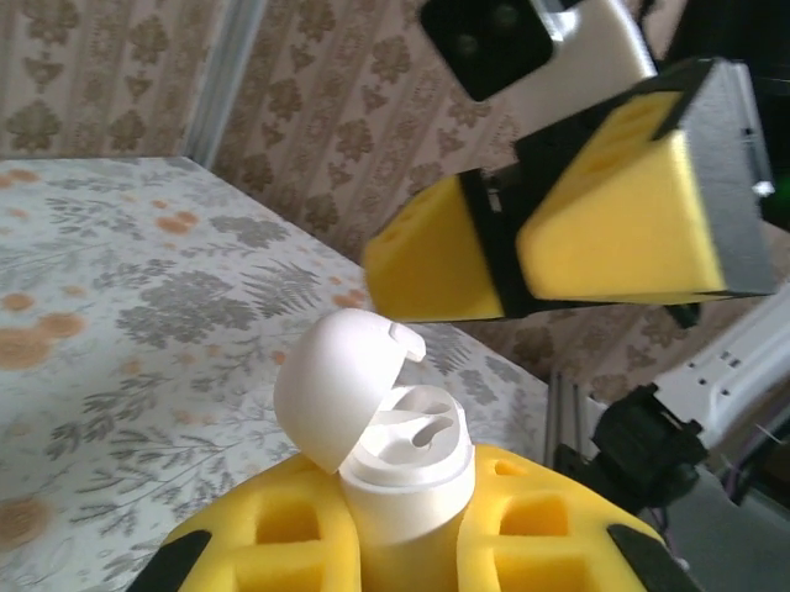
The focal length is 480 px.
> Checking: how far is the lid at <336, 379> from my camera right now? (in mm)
66mm from the camera.
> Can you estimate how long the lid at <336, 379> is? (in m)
Maybe 0.023m.
